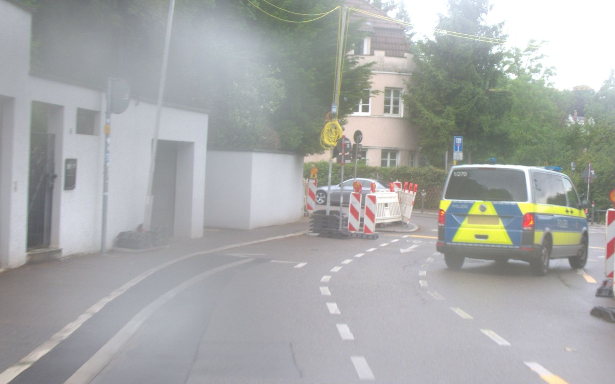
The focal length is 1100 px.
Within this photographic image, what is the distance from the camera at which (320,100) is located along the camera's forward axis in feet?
106

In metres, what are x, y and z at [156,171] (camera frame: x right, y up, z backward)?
(-2.87, 0.31, -21.08)

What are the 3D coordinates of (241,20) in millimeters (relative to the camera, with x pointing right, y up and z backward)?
(-1710, 4460, -29437)

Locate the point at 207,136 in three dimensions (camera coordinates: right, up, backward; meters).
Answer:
(-2.14, 1.12, -23.99)

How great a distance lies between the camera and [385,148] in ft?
182

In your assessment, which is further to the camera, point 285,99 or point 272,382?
point 285,99

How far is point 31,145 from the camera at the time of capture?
1511cm

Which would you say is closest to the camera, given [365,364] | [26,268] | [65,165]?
[365,364]

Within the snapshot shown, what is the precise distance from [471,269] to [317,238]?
827 cm

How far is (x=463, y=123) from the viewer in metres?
53.4

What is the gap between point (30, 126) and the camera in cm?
1510

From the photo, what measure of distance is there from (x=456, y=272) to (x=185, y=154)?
7335 mm

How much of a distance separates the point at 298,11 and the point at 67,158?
53.9 ft

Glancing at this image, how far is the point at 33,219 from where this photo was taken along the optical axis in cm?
1532

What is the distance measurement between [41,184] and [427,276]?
6.66 m

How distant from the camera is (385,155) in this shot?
5551 cm

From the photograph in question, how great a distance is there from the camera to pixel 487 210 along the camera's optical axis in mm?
18883

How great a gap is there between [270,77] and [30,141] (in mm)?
15250

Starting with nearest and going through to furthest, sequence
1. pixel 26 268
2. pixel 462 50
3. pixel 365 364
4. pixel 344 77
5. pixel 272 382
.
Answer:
pixel 272 382, pixel 365 364, pixel 26 268, pixel 344 77, pixel 462 50

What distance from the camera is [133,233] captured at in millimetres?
19333

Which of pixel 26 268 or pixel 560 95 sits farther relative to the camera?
pixel 560 95

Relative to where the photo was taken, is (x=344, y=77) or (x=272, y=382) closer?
(x=272, y=382)

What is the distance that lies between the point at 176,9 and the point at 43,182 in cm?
472
